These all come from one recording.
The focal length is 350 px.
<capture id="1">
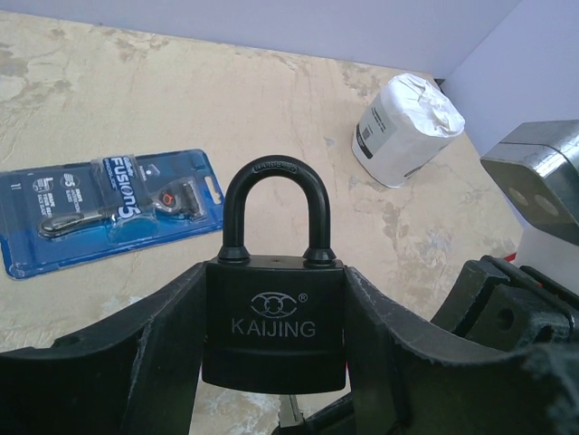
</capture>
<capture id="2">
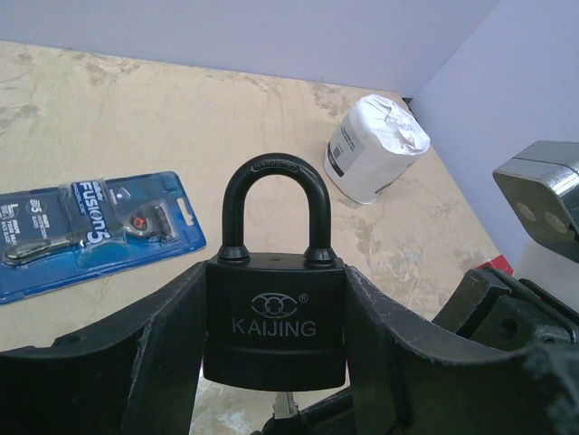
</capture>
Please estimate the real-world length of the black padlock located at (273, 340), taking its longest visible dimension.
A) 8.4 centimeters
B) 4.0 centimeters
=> A
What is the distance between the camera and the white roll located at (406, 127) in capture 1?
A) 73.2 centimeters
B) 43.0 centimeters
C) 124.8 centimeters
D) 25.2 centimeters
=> B
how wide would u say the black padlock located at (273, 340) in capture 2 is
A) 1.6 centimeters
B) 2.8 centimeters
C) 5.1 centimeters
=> C
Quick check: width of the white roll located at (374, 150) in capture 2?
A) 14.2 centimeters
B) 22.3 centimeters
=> A
